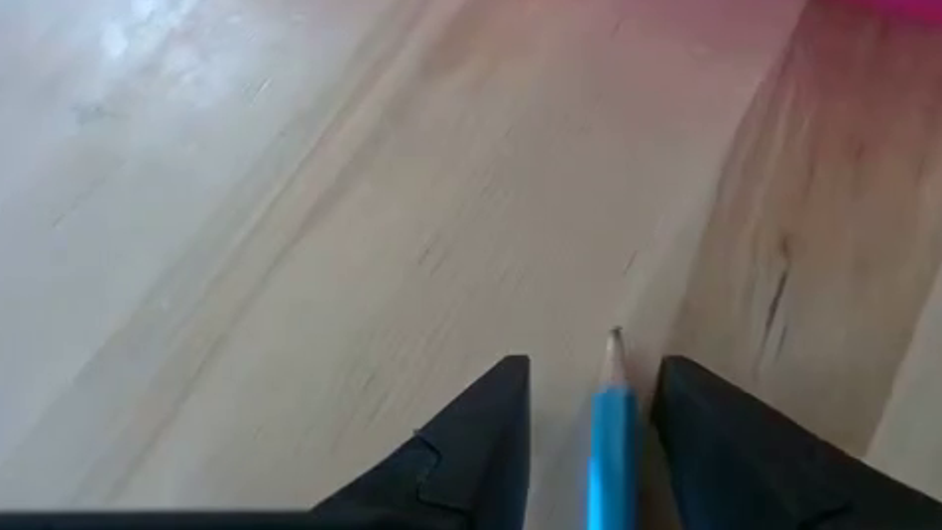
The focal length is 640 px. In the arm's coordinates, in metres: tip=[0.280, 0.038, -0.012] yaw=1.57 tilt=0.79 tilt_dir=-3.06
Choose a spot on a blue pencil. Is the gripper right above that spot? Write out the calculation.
Blue pencil: pixel (607, 483)
Where the gripper would land: (607, 391)
Error right in the picture ≈ 0.000 m
Error up in the picture ≈ -0.016 m
Picture right, in the arm's axes = (cos(yaw), sin(yaw)) = (cos(1.57), sin(1.57)) = (0.001, 1.000)
Picture up, in the arm's axes = (-sin(yaw), cos(yaw)) = (-1.000, 0.001)
Move = error right × picture right + error up × picture up = 0.000 × (0.001, 1.000) + (-0.016) × (-1.000, 0.001) = (0.016, 0.000) m
New position = tip + move = (0.280, 0.038) + (0.016, 0.000) = (0.296, 0.038) m
Length of the move = √(0.016² + 0.000²) = 0.016 m
Lined up (within 0.02 m)? 0.016 < 0.02, so yes
